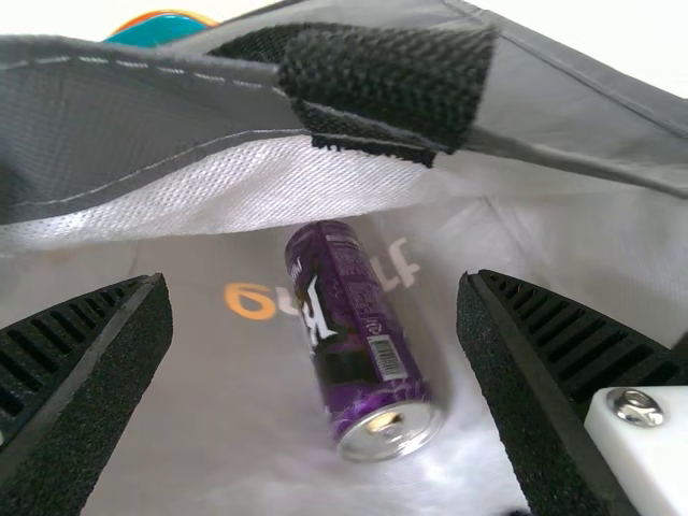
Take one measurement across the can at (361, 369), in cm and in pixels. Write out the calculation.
Real span: about 15.8 cm
Opposite edges: (297, 231), (401, 455)
Span in the image = sqrt((401 - 297)^2 + (455 - 231)^2) = 247 px
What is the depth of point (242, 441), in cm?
20.5
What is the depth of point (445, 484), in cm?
21.3
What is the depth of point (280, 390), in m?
0.240
